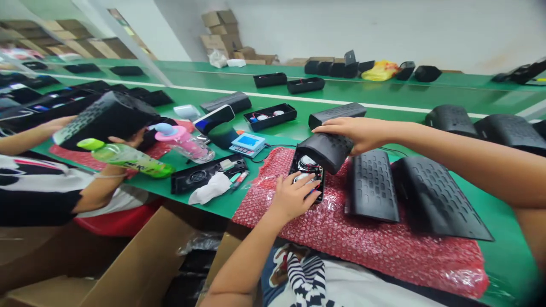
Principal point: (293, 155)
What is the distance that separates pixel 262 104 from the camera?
745 millimetres

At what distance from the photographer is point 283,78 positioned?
0.956 meters

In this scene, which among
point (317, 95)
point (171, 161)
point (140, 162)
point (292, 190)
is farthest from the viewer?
point (317, 95)

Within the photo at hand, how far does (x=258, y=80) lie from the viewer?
961mm

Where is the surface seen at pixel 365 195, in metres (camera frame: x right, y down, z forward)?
(0.153, 0.113, 0.285)

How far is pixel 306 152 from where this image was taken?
225 mm

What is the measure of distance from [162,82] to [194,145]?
1.128 meters

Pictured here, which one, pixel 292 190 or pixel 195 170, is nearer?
pixel 292 190

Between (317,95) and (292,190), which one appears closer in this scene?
(292,190)

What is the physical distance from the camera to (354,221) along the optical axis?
331 mm

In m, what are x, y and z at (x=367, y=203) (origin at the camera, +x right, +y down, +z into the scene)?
(0.152, 0.130, 0.276)

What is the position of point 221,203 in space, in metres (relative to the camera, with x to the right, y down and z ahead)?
(-0.206, 0.183, 0.382)

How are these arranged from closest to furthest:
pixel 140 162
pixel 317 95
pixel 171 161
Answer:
pixel 140 162 < pixel 171 161 < pixel 317 95

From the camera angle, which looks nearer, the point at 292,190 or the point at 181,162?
the point at 292,190

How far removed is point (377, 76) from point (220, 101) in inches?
40.85

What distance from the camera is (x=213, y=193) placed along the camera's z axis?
0.363 m

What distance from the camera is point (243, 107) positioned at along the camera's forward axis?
71.4cm

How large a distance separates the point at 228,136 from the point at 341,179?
42.4 centimetres

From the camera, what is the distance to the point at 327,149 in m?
0.227

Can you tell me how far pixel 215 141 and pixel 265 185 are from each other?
0.881ft

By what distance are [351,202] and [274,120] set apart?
50.1cm

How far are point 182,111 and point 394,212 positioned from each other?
72.1 centimetres

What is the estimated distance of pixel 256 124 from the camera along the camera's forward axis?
57.8cm
